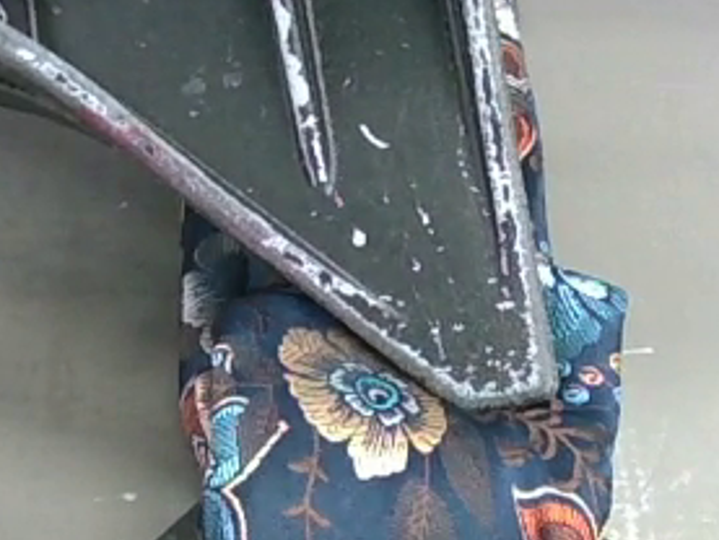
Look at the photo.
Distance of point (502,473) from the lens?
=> 11.1 centimeters.
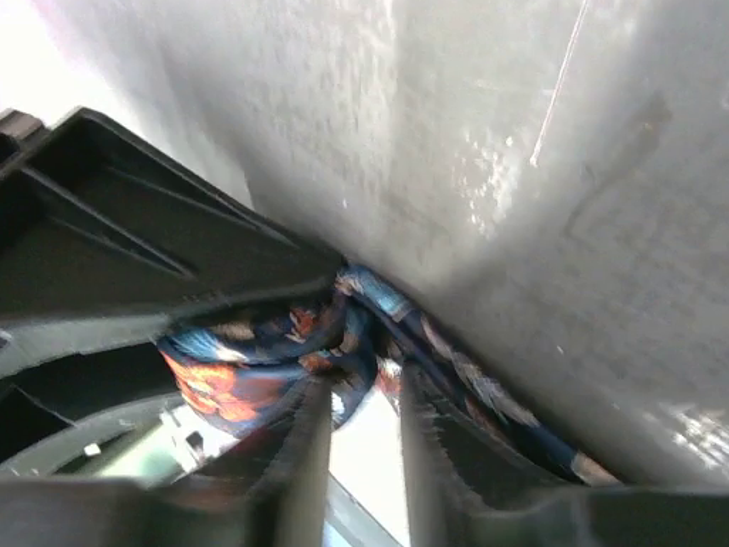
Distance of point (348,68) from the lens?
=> 10.0 centimeters.
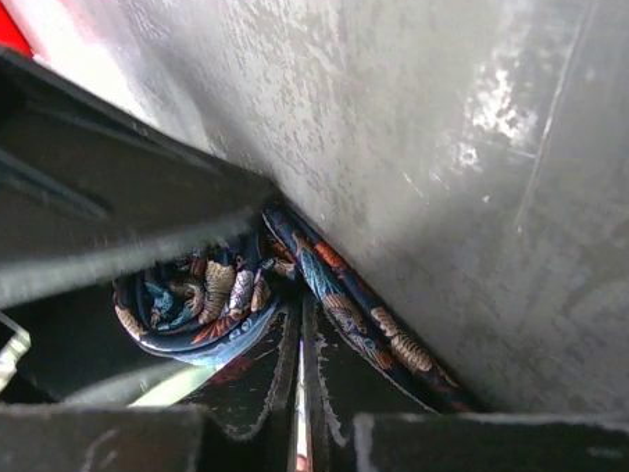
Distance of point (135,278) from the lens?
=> 16.3 centimeters.
